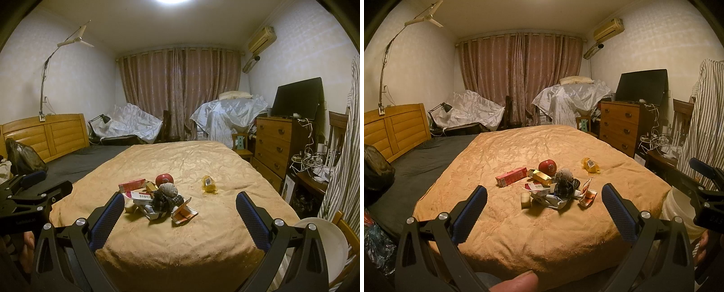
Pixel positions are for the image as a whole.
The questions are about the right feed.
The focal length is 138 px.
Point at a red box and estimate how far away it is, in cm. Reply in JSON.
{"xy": [511, 176], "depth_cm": 50.1}
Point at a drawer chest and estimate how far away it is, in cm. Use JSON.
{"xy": [620, 126], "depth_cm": 148.6}
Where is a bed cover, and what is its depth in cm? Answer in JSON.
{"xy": [535, 227], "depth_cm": 30.8}
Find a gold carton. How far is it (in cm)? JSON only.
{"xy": [542, 177], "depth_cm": 46.4}
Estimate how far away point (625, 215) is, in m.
0.07
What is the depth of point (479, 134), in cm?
140.2
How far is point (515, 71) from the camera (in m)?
2.36
